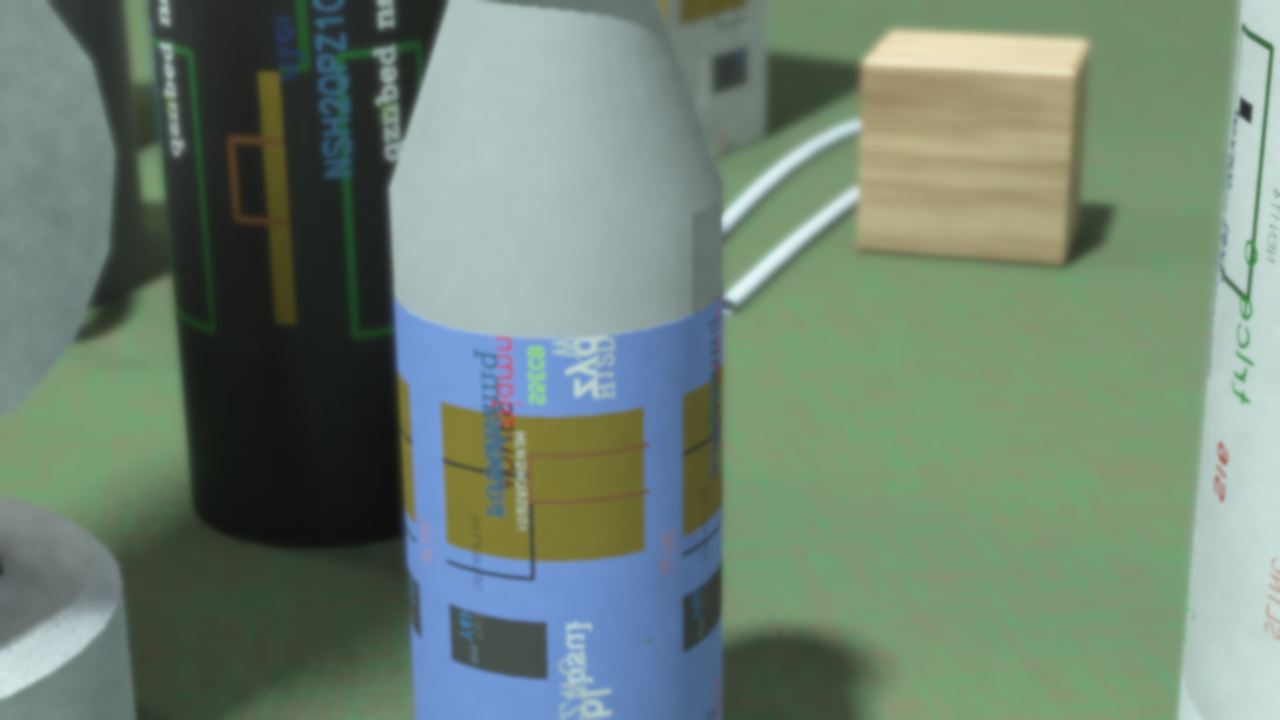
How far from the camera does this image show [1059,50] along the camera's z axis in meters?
0.60

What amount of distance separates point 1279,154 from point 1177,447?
0.760ft

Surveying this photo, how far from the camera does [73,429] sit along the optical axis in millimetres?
486

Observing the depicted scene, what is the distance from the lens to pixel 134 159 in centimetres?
57.7

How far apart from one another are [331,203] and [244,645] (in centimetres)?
8.4

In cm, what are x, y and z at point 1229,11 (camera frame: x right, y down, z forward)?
(26.1, -15.4, 94.0)

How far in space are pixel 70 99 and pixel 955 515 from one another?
0.21 meters

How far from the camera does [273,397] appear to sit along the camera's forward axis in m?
0.41

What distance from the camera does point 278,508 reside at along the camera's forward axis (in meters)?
0.42

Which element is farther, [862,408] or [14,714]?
[862,408]

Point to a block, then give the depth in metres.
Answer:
(972,147), 0.588 metres

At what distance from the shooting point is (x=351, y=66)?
0.39m

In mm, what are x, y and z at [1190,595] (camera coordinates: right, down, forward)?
(74, 32, 287)

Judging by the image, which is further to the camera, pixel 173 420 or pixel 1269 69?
pixel 173 420

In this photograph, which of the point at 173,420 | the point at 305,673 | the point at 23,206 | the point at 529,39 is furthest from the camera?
the point at 173,420

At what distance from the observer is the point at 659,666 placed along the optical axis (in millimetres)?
303

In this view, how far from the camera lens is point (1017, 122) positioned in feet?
1.91
